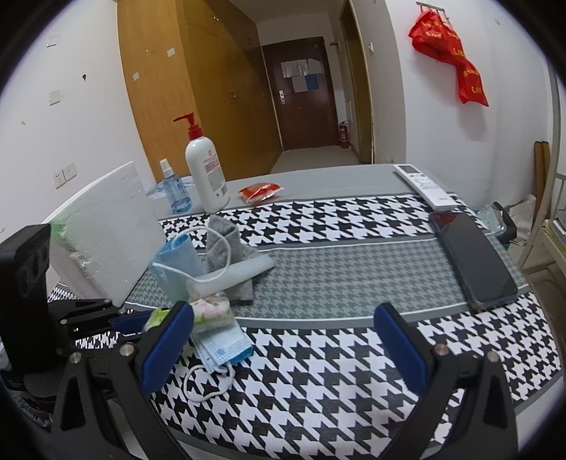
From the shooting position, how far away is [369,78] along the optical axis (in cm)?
139.2

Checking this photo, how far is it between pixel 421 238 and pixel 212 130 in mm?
1579

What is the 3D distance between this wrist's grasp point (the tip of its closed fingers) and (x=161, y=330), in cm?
7.5

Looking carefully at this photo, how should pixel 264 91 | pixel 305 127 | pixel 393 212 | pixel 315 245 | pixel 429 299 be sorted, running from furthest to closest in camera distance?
pixel 305 127, pixel 264 91, pixel 393 212, pixel 315 245, pixel 429 299

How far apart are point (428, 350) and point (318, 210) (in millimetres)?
293

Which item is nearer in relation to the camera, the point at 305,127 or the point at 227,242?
the point at 227,242

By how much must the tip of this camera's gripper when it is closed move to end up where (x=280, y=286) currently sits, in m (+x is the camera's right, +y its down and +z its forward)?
(-0.004, 0.012, 0.101)

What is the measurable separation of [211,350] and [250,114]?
8.399 ft

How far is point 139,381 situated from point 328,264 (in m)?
0.218

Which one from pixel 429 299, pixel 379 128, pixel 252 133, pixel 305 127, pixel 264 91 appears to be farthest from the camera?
pixel 305 127

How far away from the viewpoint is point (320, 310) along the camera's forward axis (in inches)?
7.71

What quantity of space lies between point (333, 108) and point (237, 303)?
3817 millimetres

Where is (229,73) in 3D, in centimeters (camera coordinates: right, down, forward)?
(-51.8, -162.1, 159.0)

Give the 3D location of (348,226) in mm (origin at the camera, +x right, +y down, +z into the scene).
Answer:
(92, -20, 293)

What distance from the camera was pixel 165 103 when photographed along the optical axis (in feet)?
3.750

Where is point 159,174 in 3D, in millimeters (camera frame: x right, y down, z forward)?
(-1024, -551, 1522)

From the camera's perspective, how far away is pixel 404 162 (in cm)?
112.8

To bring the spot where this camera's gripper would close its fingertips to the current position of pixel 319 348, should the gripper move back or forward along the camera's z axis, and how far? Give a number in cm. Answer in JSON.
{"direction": "forward", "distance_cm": 3.5}

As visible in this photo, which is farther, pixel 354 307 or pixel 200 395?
pixel 354 307

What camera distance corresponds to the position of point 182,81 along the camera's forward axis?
1044mm

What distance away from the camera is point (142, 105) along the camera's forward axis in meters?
1.146

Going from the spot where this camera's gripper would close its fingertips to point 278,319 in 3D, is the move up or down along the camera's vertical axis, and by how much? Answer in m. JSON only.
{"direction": "down", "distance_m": 0.038}

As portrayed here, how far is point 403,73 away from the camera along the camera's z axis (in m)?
0.773

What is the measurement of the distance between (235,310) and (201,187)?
10.07 inches

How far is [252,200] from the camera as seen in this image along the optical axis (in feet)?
1.267

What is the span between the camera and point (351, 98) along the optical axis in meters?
2.358

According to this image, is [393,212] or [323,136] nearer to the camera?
[393,212]
